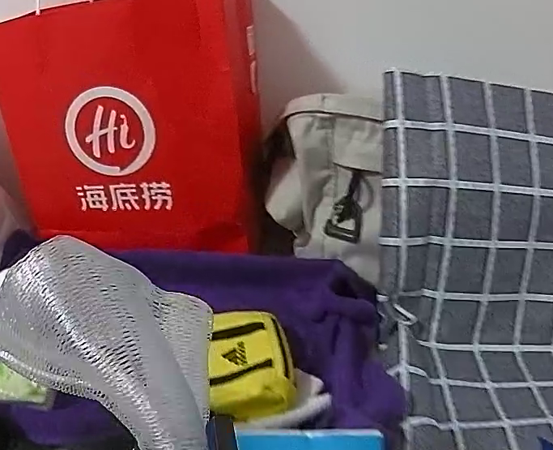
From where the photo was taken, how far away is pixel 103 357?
9.7 cm

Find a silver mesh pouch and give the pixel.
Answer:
(95, 328)

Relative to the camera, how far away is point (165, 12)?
0.370m

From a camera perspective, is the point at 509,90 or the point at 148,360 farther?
the point at 509,90

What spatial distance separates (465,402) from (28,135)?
0.436 m

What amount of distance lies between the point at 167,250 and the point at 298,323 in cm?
14.3

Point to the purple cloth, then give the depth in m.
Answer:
[305, 304], 0.427 m

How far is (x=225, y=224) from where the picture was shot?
0.456 m

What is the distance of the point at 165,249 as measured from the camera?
1.525 ft

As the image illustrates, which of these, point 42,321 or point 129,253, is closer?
point 42,321

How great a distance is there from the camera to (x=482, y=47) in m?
0.470

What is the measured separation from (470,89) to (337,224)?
16.6 cm

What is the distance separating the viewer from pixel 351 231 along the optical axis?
0.431m

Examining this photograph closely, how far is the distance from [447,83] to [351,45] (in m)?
0.152

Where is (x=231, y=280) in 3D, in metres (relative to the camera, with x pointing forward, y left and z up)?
(0.457, 0.042, -0.051)

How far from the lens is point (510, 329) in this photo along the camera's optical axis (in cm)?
37.9

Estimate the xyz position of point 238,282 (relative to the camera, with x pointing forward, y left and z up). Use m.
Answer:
(0.456, 0.035, -0.053)

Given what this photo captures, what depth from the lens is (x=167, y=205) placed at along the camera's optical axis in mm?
449

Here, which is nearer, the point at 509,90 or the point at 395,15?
the point at 509,90
